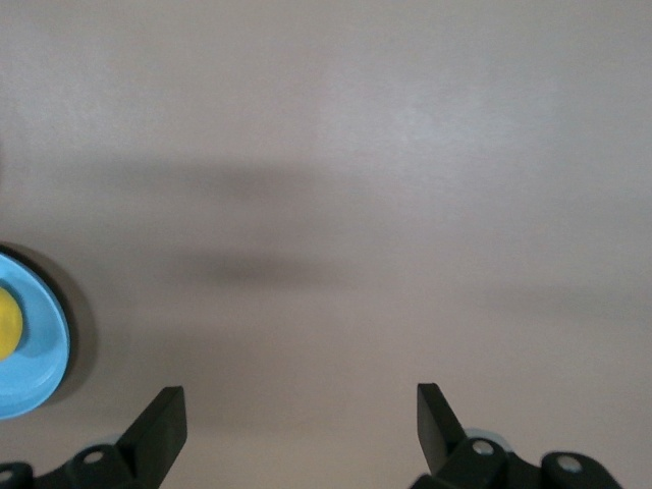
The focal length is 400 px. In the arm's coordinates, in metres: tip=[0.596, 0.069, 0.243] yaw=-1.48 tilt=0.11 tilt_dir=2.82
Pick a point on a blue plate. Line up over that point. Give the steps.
Blue plate: pixel (41, 347)
Spot straight below the gripper: (325, 253)
Offset right in the image ≈ -0.310 m
Offset up in the image ≈ -0.104 m
Image right, in the arm's axes = (cos(yaw), sin(yaw)) = (cos(-1.48), sin(-1.48)) = (0.091, -0.996)
Image up, in the arm's axes = (-sin(yaw), cos(yaw)) = (0.996, 0.091)
Move = offset right × image right + offset up × image up = -0.310 × (0.091, -0.996) + (-0.104) × (0.996, 0.091) = (-0.132, 0.299) m
Target = tip + move = (0.596, 0.069) + (-0.132, 0.299) = (0.464, 0.368) m
Distance to move = √((-0.132)² + 0.299²) = 0.327 m
Already lined up (within 0.02 m)? 0.327 ≥ 0.02, so no
